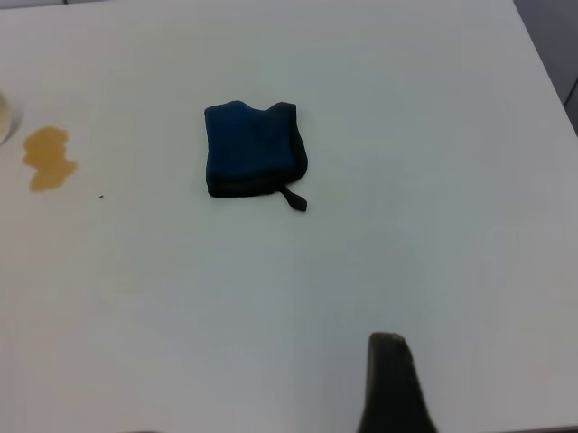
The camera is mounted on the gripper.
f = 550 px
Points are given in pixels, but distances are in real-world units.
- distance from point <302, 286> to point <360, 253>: 6.7 centimetres
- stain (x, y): <50, 159>
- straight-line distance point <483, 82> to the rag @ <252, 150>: 29.5 centimetres
